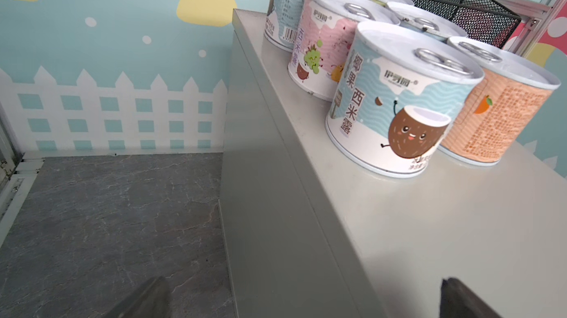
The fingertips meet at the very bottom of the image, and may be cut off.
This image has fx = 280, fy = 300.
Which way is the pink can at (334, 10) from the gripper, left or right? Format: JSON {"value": "right"}
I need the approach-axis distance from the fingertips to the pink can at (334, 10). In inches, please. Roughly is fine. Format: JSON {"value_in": 5}
